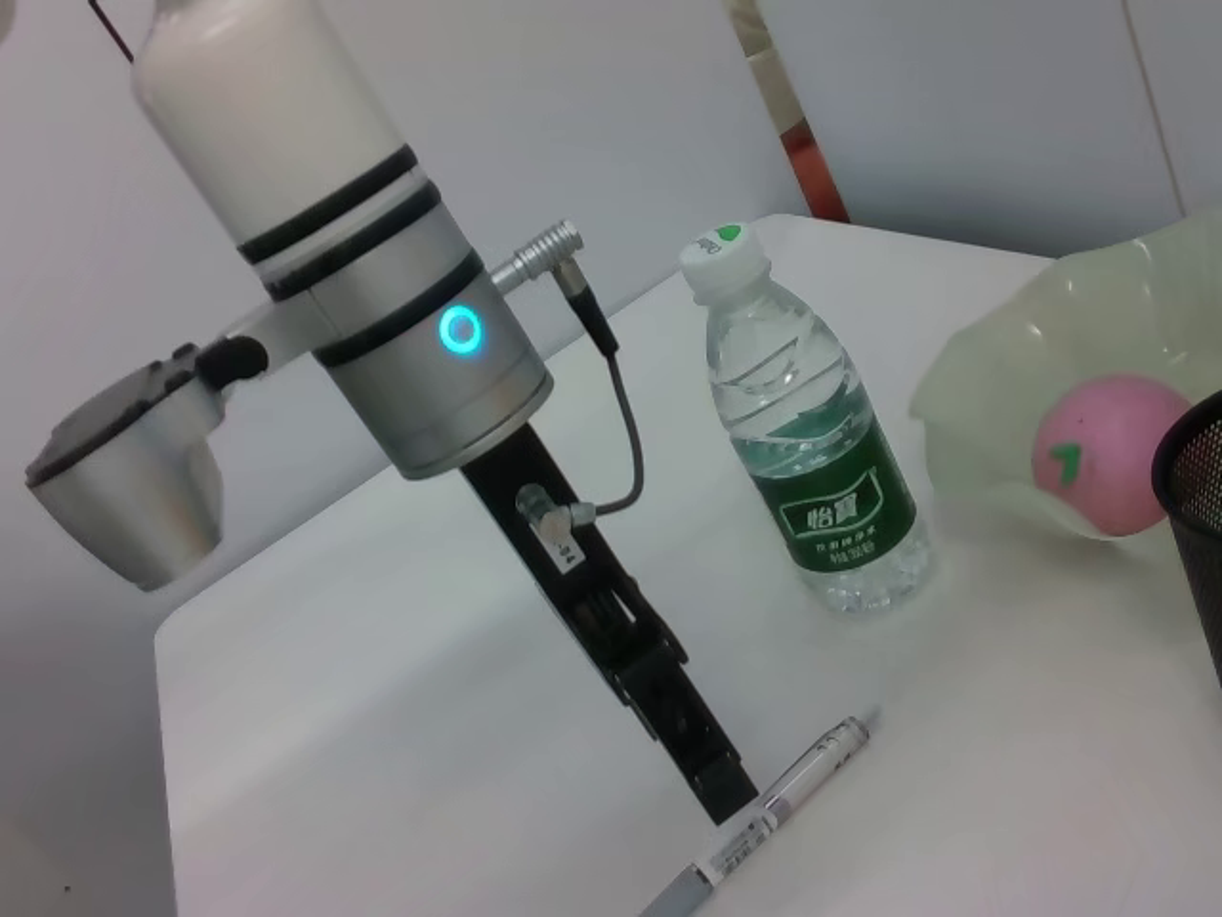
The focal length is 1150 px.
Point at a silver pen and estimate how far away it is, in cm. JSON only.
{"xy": [760, 820], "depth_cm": 43.2}
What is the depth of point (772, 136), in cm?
97.0
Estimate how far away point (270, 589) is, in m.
0.831
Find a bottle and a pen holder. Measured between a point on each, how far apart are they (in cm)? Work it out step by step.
Bottle: pixel (791, 400), depth ~ 46.2 cm
Pen holder: pixel (1190, 453), depth ~ 35.8 cm
Gap in the image plane ~ 10.9 cm
Depth gap = 46.2 - 35.8 = 10.4 cm
Total distance = sqrt(gap in the image plane**2 + depth gap**2) = sqrt(10.9**2 + 10.4**2) = 15.1 cm
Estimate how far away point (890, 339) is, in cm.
70.9
